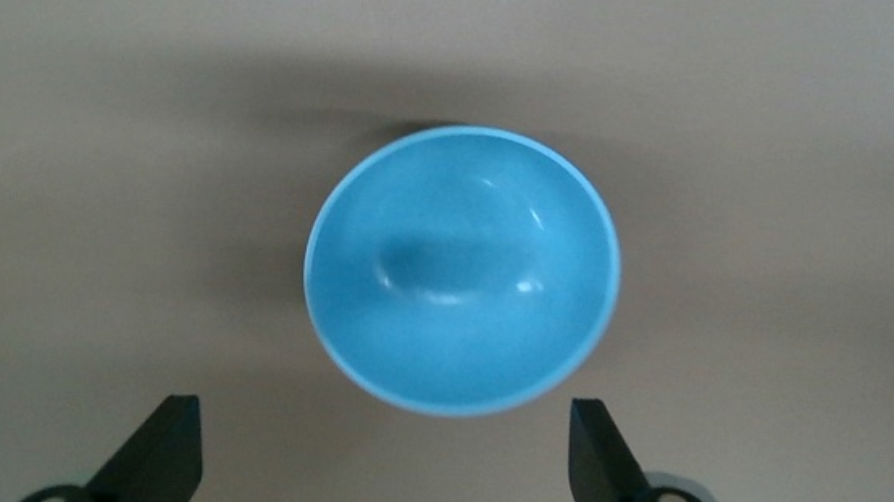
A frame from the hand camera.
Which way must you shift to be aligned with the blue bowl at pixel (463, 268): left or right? right
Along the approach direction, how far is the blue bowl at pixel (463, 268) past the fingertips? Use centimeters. 14.5
